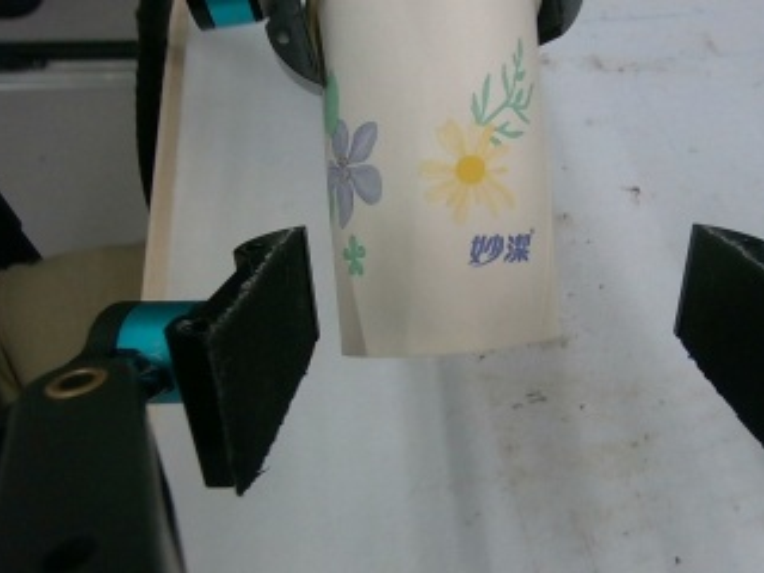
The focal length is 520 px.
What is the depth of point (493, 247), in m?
0.096
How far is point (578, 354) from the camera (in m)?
0.246
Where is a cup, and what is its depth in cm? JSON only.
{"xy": [440, 180], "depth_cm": 9.4}
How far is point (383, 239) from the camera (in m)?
0.097
